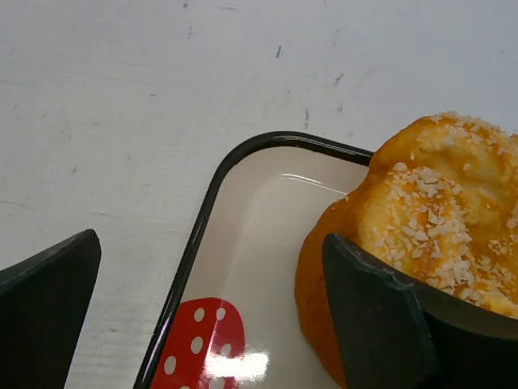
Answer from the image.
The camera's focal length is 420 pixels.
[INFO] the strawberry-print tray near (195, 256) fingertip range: 53 millimetres
